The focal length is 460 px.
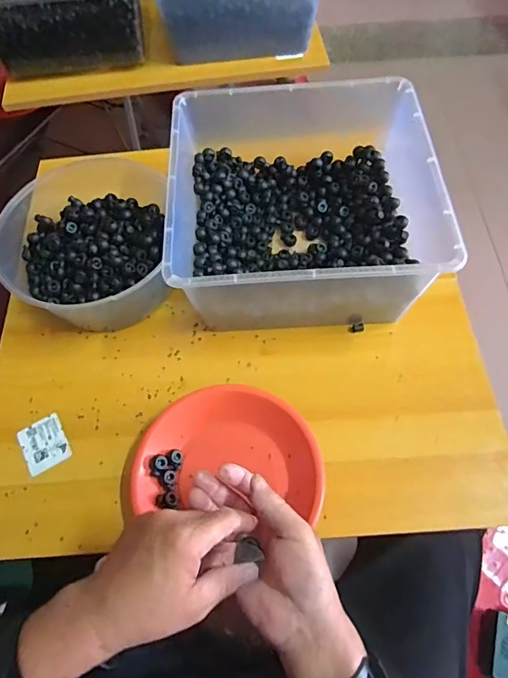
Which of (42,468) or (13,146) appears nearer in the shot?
(42,468)

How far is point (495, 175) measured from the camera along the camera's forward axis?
4.243 feet

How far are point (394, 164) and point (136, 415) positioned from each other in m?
0.463

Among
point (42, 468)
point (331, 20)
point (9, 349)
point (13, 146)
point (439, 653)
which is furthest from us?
point (331, 20)

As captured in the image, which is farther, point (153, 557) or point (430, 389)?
point (430, 389)

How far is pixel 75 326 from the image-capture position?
1.953 ft

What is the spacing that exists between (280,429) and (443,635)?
0.822 ft

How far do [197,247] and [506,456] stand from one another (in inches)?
16.62

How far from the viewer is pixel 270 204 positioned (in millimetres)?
661

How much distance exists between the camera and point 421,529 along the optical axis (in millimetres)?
475

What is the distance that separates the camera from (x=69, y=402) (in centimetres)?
55.4

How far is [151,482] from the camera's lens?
49.0 cm

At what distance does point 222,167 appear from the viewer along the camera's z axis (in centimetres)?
64.2

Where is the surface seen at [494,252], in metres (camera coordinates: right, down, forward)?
(0.610, -0.220, 1.194)

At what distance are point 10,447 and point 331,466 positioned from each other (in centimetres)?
36.6

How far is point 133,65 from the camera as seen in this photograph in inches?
32.39

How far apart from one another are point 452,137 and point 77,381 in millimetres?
1282

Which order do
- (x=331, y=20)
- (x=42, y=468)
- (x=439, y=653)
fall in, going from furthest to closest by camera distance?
1. (x=331, y=20)
2. (x=42, y=468)
3. (x=439, y=653)

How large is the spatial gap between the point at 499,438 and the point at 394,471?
12.3cm

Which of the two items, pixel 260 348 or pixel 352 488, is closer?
pixel 352 488

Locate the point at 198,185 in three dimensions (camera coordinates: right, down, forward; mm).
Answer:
(-75, -206, 618)

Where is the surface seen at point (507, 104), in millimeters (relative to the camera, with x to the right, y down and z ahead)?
(749, -692, 1382)

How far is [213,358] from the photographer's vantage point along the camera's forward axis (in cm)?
57.4
